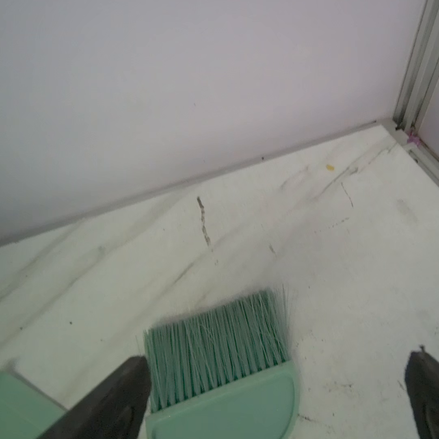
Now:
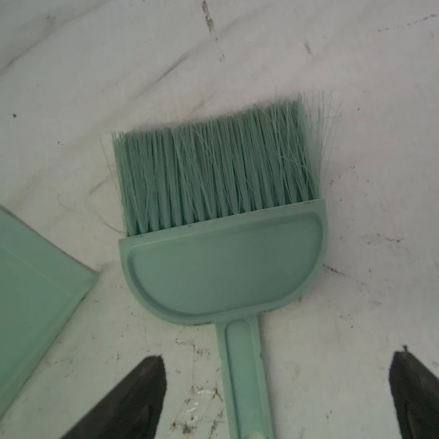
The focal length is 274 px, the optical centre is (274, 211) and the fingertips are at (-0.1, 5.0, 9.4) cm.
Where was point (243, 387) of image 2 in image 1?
out of view
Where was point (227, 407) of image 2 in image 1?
out of view
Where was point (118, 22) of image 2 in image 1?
[147, 246]
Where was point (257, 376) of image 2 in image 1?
out of view
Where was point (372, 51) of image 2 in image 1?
[312, 246]
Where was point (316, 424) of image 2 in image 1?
out of view
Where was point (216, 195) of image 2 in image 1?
[216, 368]
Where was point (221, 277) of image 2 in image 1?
out of view
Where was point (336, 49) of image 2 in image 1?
[289, 248]
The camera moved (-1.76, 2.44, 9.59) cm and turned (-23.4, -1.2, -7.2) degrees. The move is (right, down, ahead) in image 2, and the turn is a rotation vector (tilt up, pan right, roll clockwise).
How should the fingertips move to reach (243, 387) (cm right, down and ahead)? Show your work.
In image 1: out of view, so can't triangulate
Estimated depth ≈ 14.6 cm
Right of the camera ≈ -1.7 cm
Down from the camera ≈ 8.8 cm
From the fingertips = (right, down, depth) - fingertips = (-1.7, 8.8, 14.6) - (-0.1, 5.0, 9.4) = (-1.6, 3.8, 5.2) cm
Is that point where the fingertips would close? no
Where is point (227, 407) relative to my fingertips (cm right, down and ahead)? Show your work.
In image 1: out of view, so can't triangulate
Estimated depth ≈ 14.5 cm
Right of the camera ≈ -2.5 cm
Down from the camera ≈ 9.7 cm
From the fingertips = (right, down, depth) - fingertips = (-2.5, 9.7, 14.5) - (-0.1, 5.0, 9.4) = (-2.4, 4.7, 5.1) cm
Is that point where the fingertips would close? no
